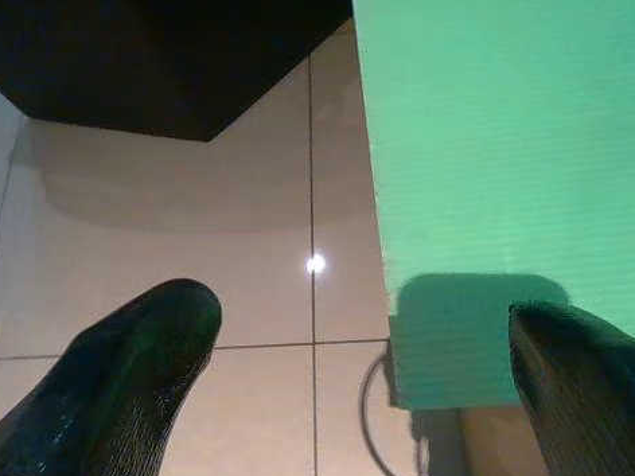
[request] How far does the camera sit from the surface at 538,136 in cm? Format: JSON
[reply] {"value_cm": 16.3}
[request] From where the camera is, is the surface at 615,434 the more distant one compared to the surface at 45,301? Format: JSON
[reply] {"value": false}
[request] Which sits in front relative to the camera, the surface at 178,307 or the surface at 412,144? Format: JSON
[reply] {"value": "surface at 178,307"}
